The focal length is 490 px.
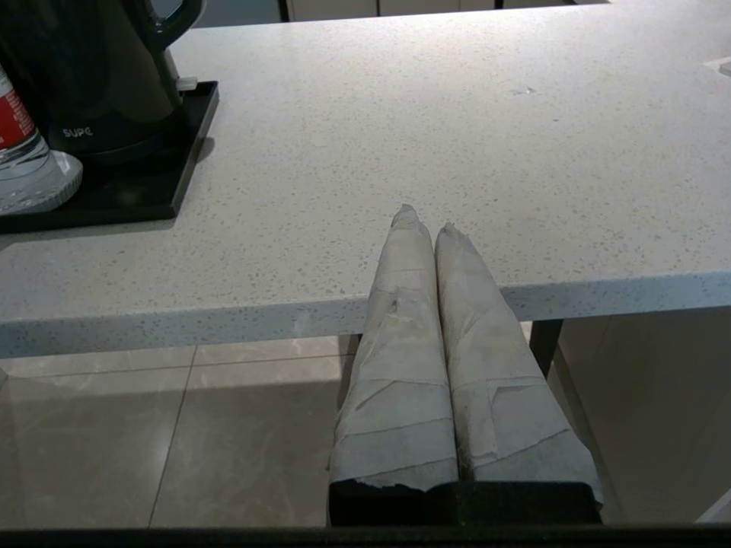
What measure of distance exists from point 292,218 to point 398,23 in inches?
17.84

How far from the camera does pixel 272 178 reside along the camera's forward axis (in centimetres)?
43.5

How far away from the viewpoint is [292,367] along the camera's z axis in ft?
4.498

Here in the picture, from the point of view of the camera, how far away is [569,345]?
3.932 ft

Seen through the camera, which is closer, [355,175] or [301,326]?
[301,326]

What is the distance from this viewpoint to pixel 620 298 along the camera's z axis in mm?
325

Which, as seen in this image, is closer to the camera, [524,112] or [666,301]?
[666,301]

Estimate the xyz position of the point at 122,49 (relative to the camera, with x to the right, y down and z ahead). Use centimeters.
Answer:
(-20.4, -18.8, 41.8)

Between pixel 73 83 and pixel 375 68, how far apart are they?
1.061 feet

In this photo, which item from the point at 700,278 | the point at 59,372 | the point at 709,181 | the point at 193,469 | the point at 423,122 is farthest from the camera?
the point at 59,372

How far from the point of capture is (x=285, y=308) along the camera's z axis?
0.324m

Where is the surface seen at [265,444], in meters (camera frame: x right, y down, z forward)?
(-0.245, 0.418, 1.212)

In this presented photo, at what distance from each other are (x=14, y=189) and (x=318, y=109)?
282 millimetres

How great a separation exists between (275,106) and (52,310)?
308mm

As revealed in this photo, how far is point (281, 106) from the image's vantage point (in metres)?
0.535

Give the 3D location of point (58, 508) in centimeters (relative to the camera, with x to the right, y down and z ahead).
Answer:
(-70.1, 53.7, 113.8)

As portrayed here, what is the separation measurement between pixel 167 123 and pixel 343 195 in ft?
0.649

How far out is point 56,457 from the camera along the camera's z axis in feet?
4.008

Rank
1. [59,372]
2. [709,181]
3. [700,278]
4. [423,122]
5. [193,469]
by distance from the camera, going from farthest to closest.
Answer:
[59,372] > [193,469] > [423,122] > [709,181] > [700,278]

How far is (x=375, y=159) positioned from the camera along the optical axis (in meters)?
0.444

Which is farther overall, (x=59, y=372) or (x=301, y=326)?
(x=59, y=372)

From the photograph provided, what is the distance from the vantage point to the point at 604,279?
1.033 ft

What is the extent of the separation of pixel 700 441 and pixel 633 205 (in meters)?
0.515
